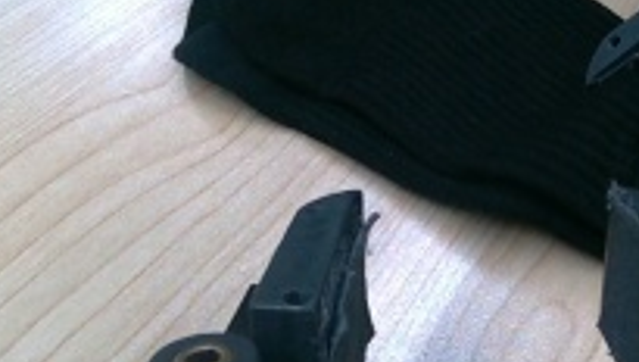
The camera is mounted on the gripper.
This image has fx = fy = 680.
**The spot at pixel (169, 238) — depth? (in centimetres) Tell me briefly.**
From where the picture was taken, the spot at pixel (169, 238) is about 16.1 cm away.

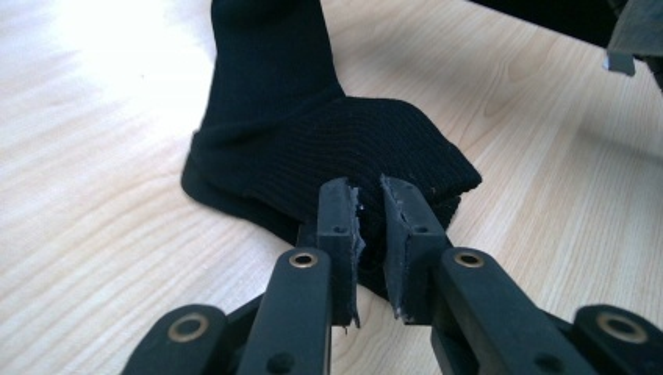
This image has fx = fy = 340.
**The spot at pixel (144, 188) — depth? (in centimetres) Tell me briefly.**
From where the picture was taken, the spot at pixel (144, 188) is about 18.5 cm away.

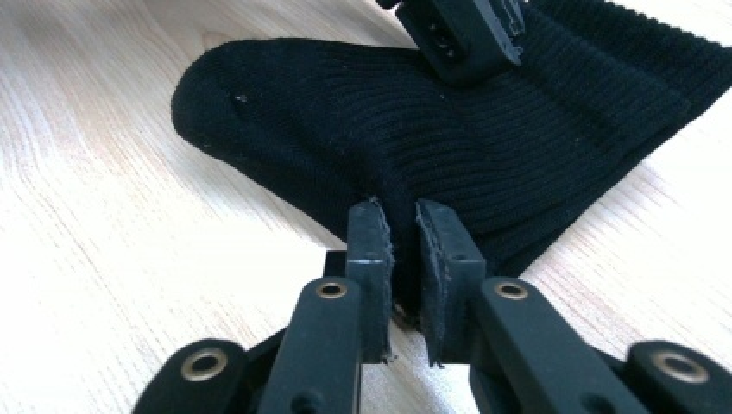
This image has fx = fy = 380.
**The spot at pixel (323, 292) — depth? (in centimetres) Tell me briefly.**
From where the picture was taken, the spot at pixel (323, 292) is about 6.8 cm away.

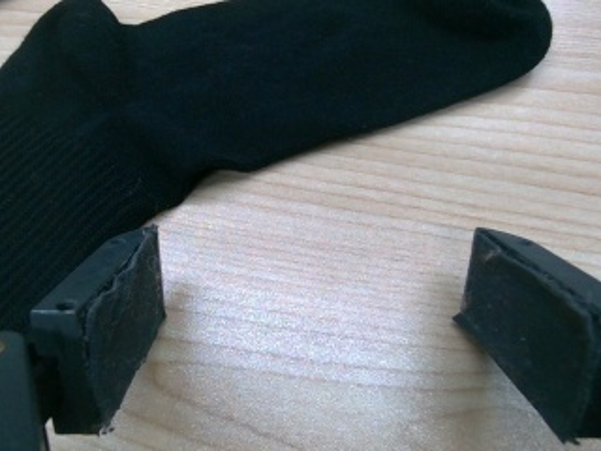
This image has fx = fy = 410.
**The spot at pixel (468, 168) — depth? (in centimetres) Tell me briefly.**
From where the picture was taken, the spot at pixel (468, 168) is about 12.6 cm away.

